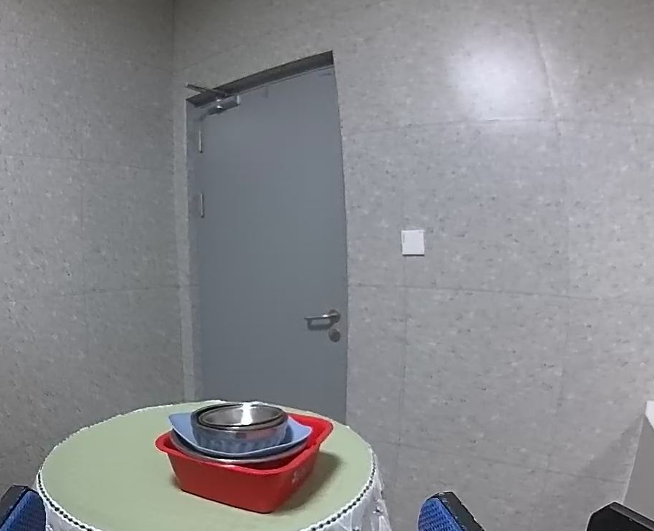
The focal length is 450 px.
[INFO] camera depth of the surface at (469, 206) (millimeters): 1700
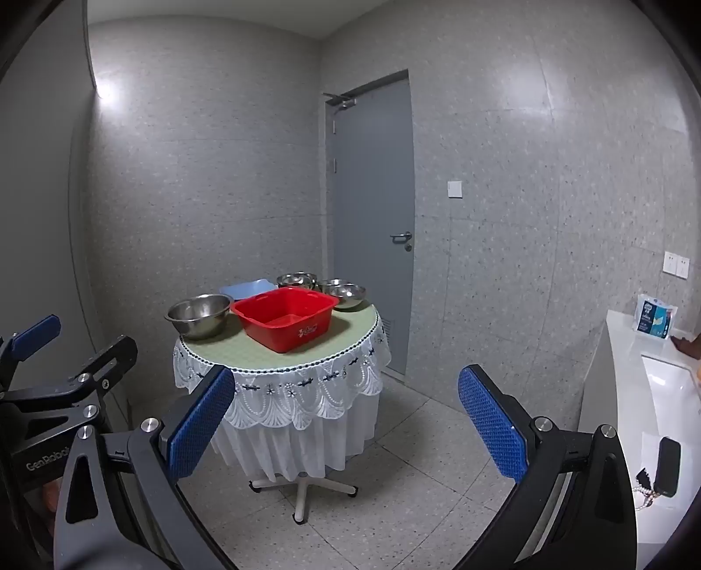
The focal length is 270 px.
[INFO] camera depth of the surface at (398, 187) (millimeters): 1799
